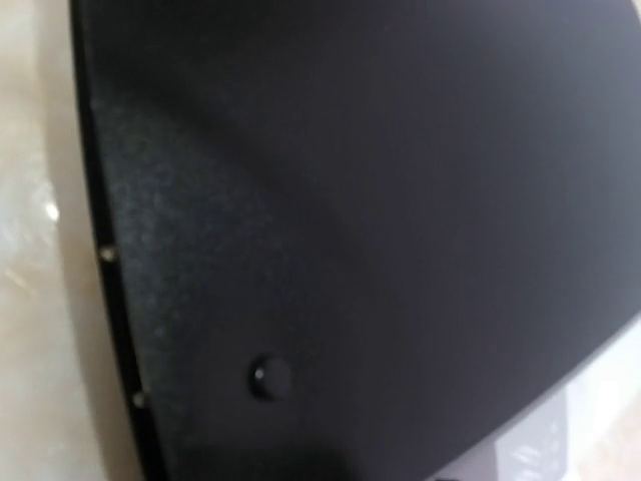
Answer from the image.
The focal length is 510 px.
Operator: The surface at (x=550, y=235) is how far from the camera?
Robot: 15.6 centimetres
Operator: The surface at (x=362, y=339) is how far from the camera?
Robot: 10.9 centimetres
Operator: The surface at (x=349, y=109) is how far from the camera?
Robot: 11.1 centimetres
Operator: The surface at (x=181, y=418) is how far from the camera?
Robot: 8.7 centimetres
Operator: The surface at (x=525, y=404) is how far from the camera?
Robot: 14.2 centimetres
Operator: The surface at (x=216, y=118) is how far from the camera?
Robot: 9.4 centimetres
